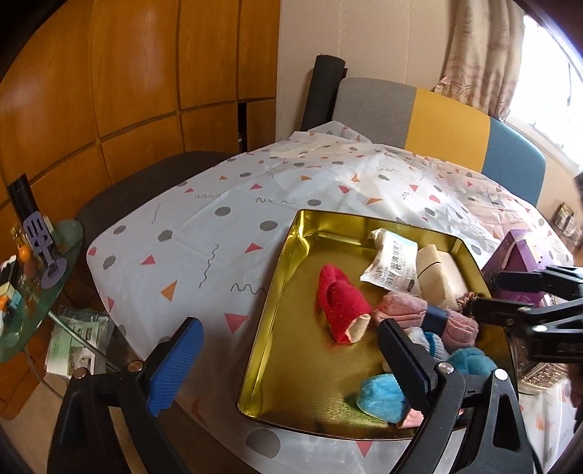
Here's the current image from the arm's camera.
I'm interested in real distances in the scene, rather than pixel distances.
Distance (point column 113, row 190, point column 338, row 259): 69 centimetres
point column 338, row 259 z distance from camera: 32 centimetres
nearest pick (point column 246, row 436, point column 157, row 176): point column 246, row 436
